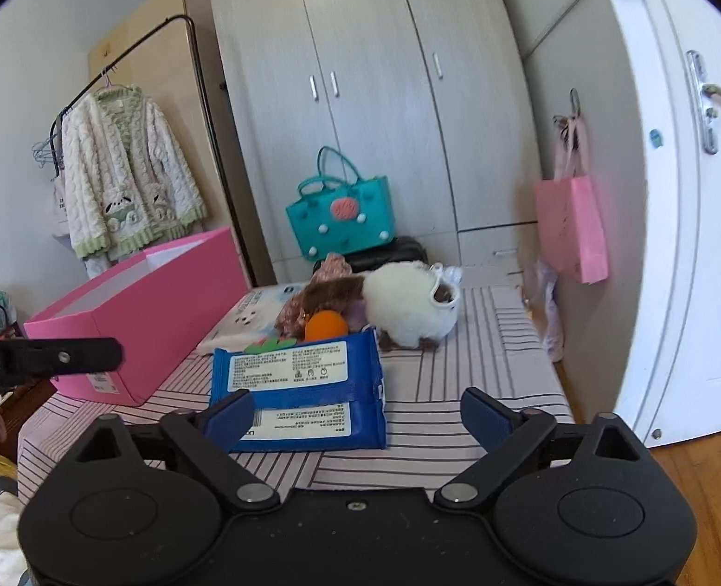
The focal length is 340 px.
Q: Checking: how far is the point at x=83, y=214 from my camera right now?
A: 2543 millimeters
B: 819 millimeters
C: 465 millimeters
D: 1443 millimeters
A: B
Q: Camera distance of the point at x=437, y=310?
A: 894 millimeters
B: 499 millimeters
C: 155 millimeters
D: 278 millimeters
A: D
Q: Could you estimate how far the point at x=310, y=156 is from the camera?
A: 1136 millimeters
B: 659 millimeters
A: A
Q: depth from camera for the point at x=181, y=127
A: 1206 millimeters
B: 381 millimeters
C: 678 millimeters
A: A
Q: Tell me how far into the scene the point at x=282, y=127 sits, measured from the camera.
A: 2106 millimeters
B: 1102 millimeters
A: B
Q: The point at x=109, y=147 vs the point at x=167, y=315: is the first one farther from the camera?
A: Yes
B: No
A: A
